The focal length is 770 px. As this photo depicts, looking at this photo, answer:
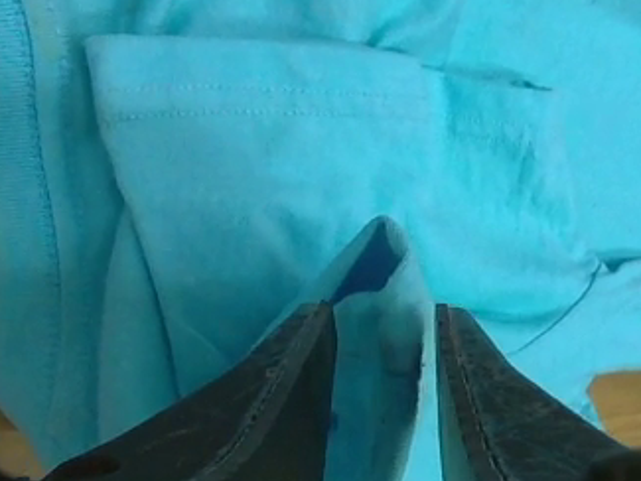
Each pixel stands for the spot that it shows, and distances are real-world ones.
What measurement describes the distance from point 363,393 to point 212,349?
0.160ft

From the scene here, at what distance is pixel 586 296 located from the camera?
0.901 ft

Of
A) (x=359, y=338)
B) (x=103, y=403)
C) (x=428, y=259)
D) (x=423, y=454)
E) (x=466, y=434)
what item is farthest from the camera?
(x=423, y=454)

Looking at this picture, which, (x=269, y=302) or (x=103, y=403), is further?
(x=269, y=302)

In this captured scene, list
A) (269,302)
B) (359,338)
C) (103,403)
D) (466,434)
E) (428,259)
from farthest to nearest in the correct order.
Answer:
(428,259), (269,302), (103,403), (359,338), (466,434)

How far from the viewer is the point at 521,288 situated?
0.260 metres

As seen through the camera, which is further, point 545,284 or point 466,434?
point 545,284

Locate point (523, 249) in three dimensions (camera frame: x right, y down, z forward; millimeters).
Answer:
(72, 3, 267)

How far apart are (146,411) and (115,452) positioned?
0.321ft

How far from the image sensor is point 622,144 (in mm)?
300

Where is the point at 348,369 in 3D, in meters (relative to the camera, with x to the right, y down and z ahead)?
(0.006, 0.026, 0.155)

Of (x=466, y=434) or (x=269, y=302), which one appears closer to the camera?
(x=466, y=434)

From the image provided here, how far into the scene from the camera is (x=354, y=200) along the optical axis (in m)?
0.218

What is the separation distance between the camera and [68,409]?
0.181 m

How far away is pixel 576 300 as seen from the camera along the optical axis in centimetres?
27.3

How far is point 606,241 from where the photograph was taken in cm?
30.0

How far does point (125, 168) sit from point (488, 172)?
0.127 meters

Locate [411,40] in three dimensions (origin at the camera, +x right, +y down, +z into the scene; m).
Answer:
(0.027, -0.060, 0.229)

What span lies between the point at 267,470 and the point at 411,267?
0.070 metres

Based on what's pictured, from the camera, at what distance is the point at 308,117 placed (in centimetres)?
20.5

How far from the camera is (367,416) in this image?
153 millimetres

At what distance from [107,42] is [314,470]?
0.349 feet

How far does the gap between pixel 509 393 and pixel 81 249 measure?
12.0cm
